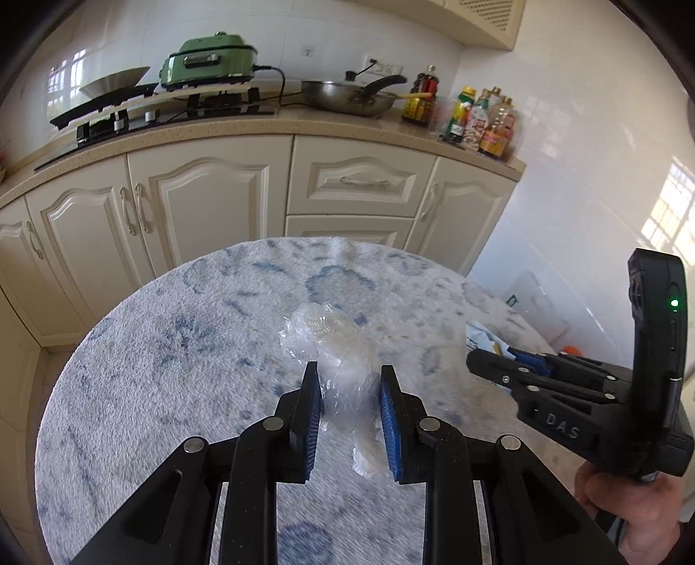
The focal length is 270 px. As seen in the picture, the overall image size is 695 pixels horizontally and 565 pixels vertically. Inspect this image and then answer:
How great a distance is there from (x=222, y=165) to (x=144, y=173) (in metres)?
0.183

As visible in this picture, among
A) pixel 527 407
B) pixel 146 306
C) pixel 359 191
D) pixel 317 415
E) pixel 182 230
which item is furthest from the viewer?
pixel 359 191

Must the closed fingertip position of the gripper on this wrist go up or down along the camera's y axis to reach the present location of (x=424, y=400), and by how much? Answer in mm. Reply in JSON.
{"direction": "down", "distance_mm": 35}

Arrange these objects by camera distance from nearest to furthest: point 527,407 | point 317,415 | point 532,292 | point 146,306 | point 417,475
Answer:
point 417,475 < point 317,415 < point 527,407 < point 146,306 < point 532,292

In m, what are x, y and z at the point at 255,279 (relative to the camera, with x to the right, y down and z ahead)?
(-0.084, -0.022, 0.234)

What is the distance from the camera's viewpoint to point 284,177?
1.822ft

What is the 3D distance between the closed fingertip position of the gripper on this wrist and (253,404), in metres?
0.072

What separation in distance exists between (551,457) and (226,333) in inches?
11.42

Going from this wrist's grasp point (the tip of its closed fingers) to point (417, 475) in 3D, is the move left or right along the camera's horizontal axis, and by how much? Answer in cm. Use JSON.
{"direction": "right", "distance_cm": 2.0}

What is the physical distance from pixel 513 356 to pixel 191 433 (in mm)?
230

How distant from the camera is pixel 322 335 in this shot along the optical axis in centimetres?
12.1

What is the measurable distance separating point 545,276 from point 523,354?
2.724ft

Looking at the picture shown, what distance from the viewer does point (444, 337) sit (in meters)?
0.229

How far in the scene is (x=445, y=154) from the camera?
633 mm

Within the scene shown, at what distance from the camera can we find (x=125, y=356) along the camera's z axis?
15.1 cm

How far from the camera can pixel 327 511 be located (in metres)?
0.119

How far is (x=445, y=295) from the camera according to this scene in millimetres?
271

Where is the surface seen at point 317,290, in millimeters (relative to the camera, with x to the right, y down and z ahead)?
(-27, -12, 239)

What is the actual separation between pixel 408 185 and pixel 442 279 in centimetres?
49.7

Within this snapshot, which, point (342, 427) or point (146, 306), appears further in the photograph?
point (146, 306)

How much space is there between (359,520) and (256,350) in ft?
0.434

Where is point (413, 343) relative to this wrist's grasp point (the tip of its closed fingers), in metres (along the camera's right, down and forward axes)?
(0.053, -0.003, 0.088)

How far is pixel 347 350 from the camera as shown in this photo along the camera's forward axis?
0.118 metres

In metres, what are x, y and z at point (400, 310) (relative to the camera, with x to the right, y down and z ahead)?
(0.046, 0.006, 0.241)

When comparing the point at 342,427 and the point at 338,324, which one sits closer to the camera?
the point at 342,427

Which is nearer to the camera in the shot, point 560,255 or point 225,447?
point 225,447

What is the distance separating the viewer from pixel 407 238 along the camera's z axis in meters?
0.836
